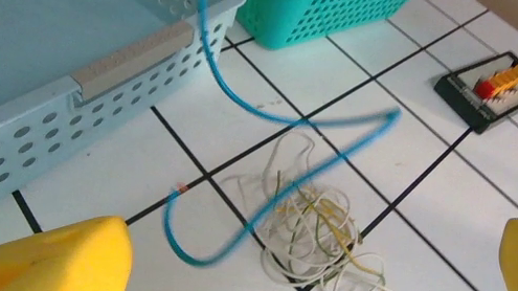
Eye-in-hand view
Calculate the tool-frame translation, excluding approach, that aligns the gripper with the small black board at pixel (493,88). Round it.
7 in to the right / 5 in down.
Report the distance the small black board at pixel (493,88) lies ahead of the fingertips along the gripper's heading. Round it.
Roughly 12 in.
